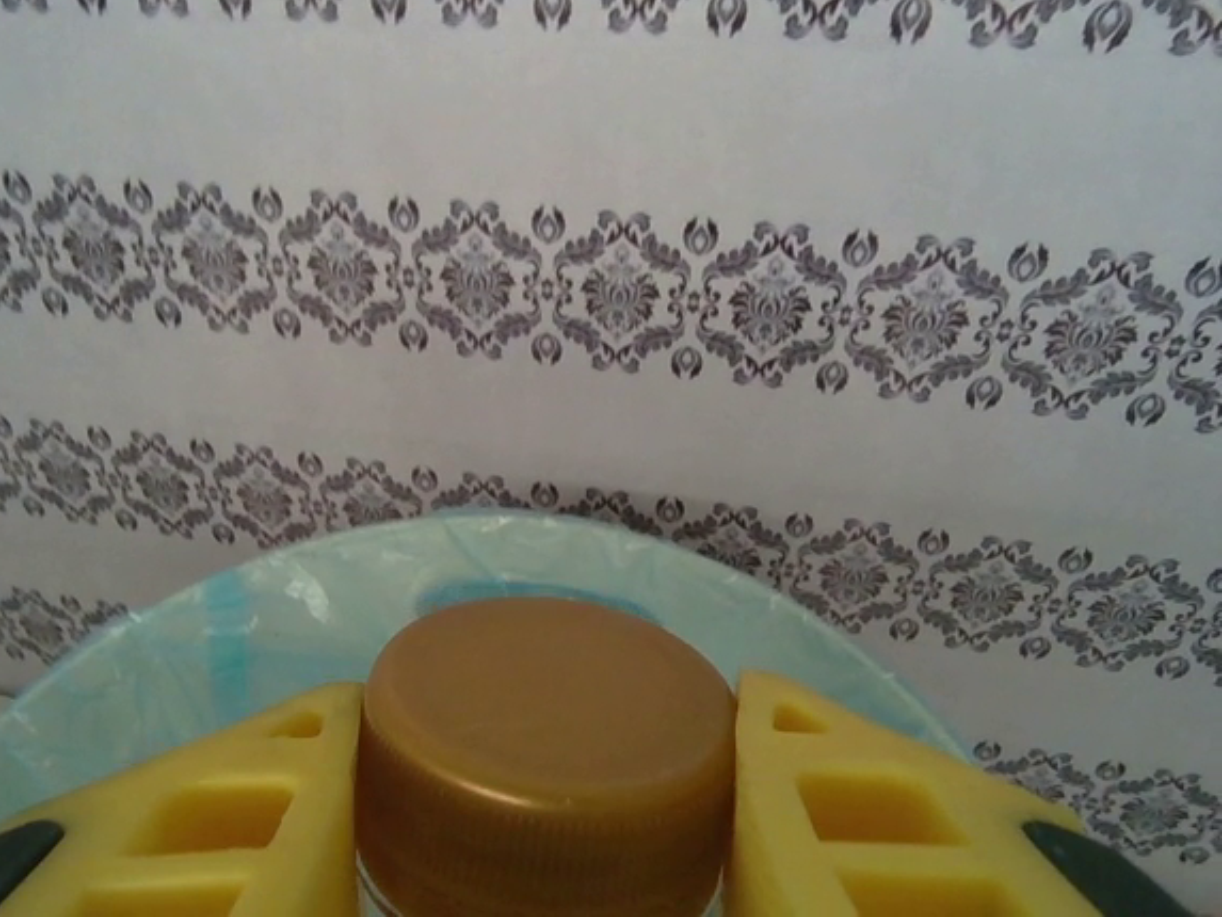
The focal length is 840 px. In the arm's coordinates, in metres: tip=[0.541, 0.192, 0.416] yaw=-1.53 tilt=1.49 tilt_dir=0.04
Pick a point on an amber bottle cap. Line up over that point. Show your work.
Amber bottle cap: at (547, 741)
Spot straight below the gripper: (545, 731)
Offset right in the picture ≈ 0.001 m
Offset up in the picture ≈ -0.011 m
Picture right, in the arm's axes = (cos(yaw), sin(yaw)) = (cos(-1.53), sin(-1.53)) = (0.041, -0.999)
Picture up, in the arm's axes = (-sin(yaw), cos(yaw)) = (0.999, 0.041)
Move = offset right × picture right + offset up × picture up = 0.001 × (0.041, -0.999) + (-0.011) × (0.999, 0.041) = (-0.011, -0.001) m
New position = tip + move = (0.541, 0.192) + (-0.011, -0.001) = (0.530, 0.191) m
Distance to move = √((-0.011)² + (-0.001)²) = 0.011 m
Already lined up (within 0.02 m)? 0.011 < 0.02, so yes
